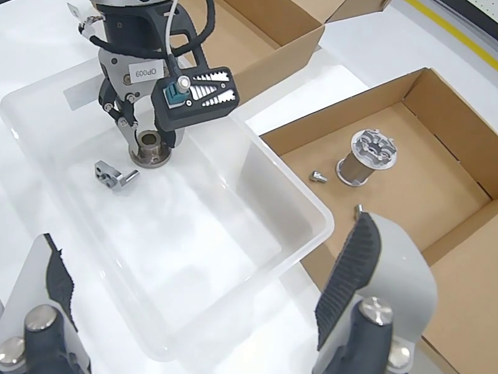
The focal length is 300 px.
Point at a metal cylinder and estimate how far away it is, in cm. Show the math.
Position in the image: (373, 150)
Edge pixels: (336, 173), (391, 138)
Span in pixels = √((391 − 336)² + (173 − 138)²) = 65 px
Actual span ≈ 7.8 cm
Distance = focal length × actual span ÷ span in pixels = 300 × 7.8 ÷ 65 = 36.0 cm
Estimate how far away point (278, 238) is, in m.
0.354
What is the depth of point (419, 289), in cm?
7.8
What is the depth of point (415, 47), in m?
1.566
